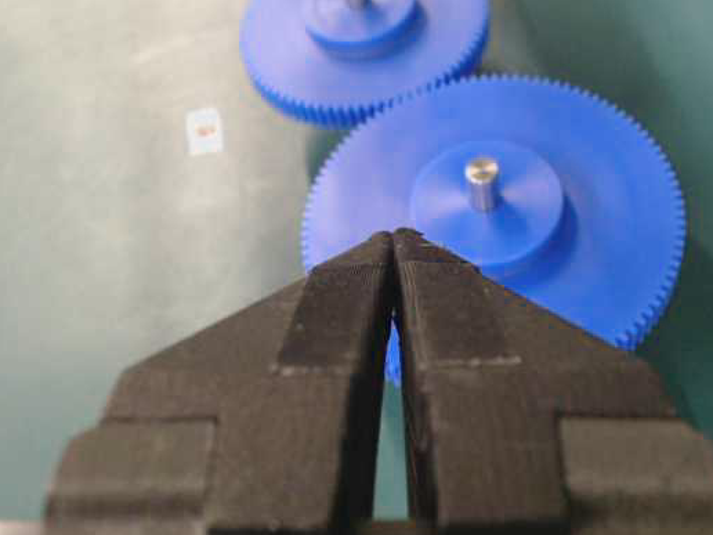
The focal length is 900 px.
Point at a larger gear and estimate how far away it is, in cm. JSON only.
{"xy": [596, 234], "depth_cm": 33.1}
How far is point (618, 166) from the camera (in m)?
0.344
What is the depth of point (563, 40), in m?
0.454
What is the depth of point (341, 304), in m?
0.115
